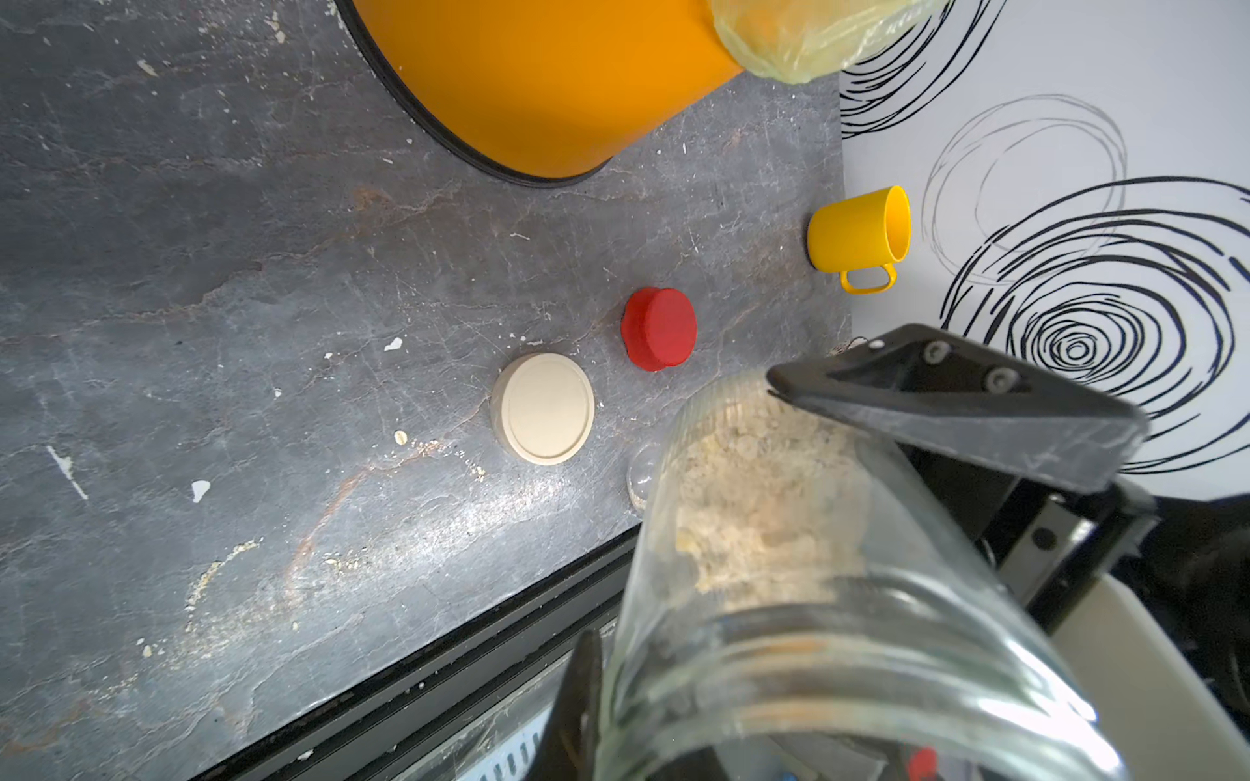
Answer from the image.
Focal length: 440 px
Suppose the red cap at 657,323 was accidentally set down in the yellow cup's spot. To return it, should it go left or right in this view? left
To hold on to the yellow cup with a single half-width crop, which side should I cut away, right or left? left
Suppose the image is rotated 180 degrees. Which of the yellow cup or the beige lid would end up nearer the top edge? the beige lid
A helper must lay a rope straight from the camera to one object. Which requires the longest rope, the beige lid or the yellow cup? the yellow cup
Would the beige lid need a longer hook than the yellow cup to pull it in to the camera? no
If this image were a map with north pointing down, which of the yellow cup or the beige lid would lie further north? the beige lid
